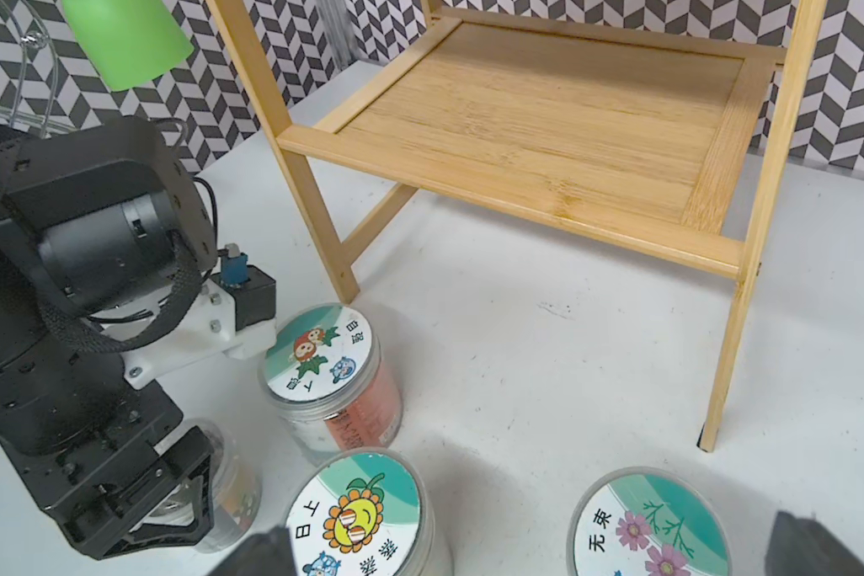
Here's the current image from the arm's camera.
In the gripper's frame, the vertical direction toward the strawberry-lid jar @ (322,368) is down.
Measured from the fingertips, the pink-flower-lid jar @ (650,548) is 222 millimeters away.
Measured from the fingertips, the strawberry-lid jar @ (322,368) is 302 millimeters away.
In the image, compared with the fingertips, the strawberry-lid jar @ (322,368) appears higher.
